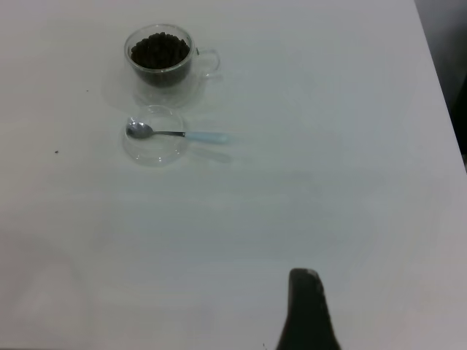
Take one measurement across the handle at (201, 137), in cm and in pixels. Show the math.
Real span ~ 5.6 cm
Edges: (184, 136), (227, 139)
Span in the image = sqrt((227 - 184)**2 + (139 - 136)**2) = 43 px
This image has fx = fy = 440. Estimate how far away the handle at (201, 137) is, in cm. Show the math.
Depth = focal length * real span / span in the image = 440 * 5.6 / 43 = 57.3 cm
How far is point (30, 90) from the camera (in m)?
0.61
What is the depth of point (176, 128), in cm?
58.0
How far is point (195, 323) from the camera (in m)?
0.45
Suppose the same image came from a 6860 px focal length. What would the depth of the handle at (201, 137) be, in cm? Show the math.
Depth = focal length * real span / span in the image = 6860 * 5.6 / 43 = 893.4 cm
